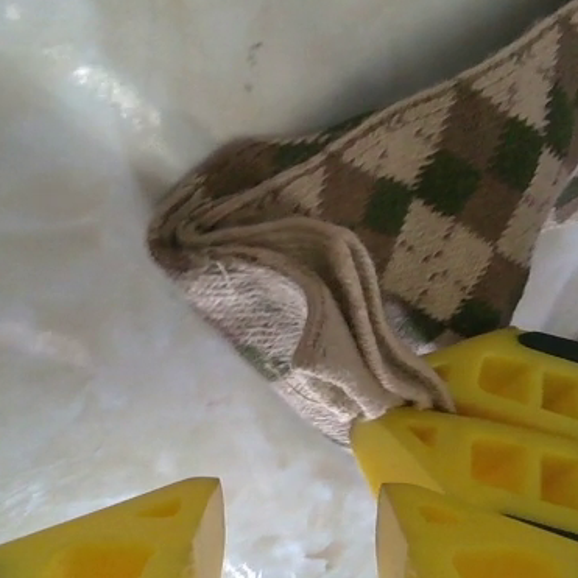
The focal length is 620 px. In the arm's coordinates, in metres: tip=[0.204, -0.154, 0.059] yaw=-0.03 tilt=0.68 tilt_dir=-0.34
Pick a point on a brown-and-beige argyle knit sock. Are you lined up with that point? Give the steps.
Brown-and-beige argyle knit sock: pixel (402, 215)
Spot straight below the gripper: (155, 341)
Offset right in the picture ≈ 0.048 m
Offset up in the picture ≈ 0.021 m
Picture right, in the arm's axes = (cos(yaw), sin(yaw)) = (cos(-0.03), sin(-0.03)) = (1.000, -0.030)
Picture up, in the arm's axes = (-sin(yaw), cos(yaw)) = (0.030, 1.000)
Move = offset right * picture right + offset up * picture up = 0.048 * (1.000, -0.030) + 0.021 * (0.030, 1.000) = (0.049, 0.020) m
New position = tip + move = (0.204, -0.154) + (0.049, 0.020) = (0.253, -0.134) m
Distance to move = sqrt(0.049^2 + 0.020^2) = 0.053 m
Lined up (within 0.02 m)? 0.053 >= 0.02, so no
